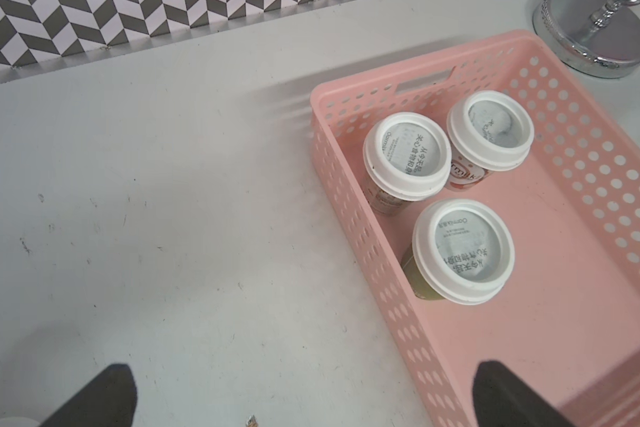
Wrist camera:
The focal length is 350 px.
How much is the width of the lid at <405, 150> (m)? Format: JSON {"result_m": 0.069}
Estimate how far from the lens the lid at <405, 150> is. [m] Format: JSON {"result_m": 0.299}
What width must the gripper clear to close on the yogurt cup at <490, 126> (m)? Format: JSON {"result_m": 0.070}
What distance separates the yogurt cup at <490, 126> from the lid at <405, 150> (m)? Format: JSON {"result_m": 0.093}
